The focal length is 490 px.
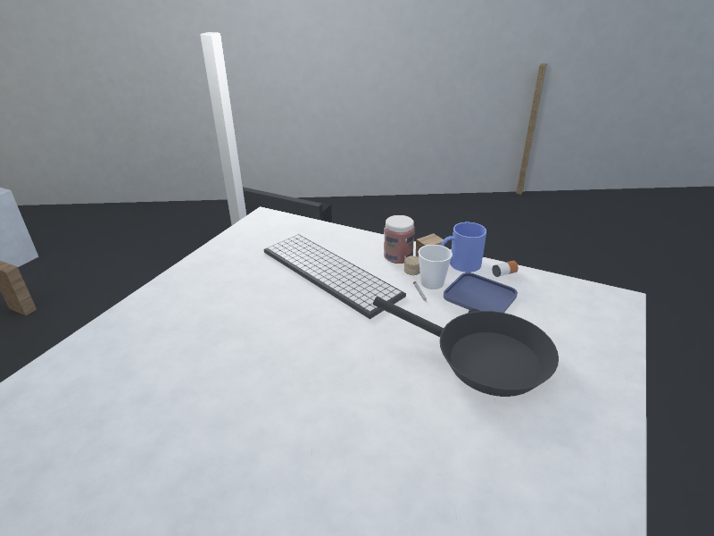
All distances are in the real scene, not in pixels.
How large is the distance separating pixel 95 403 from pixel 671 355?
2451mm

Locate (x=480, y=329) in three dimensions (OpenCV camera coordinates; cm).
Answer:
(28.2, 13.9, 112.6)

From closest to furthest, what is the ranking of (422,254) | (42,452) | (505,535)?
(505,535) < (42,452) < (422,254)

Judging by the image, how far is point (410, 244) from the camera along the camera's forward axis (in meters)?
1.354

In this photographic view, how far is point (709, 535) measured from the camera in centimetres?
163.8

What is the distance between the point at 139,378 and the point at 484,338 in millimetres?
744

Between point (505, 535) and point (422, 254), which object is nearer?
point (505, 535)

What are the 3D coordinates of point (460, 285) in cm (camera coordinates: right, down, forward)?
(26.8, 4.5, 128.6)

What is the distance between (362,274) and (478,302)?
1.004 feet

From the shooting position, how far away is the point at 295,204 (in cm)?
247.4

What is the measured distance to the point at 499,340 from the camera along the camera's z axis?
110.2cm

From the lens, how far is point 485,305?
3.974 feet

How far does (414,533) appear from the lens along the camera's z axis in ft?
2.444

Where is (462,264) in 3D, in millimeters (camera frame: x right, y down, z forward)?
(286, -8, 1334)

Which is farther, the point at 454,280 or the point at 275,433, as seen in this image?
the point at 454,280

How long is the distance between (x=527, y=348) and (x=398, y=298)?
12.75 inches

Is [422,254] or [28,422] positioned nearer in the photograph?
[28,422]

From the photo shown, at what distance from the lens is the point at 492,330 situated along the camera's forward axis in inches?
44.31

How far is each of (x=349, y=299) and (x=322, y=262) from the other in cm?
18.8

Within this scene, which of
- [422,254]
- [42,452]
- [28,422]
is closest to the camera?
[42,452]

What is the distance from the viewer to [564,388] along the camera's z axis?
98.8 centimetres

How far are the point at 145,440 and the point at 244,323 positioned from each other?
1.145 ft

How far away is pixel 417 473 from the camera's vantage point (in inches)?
32.66
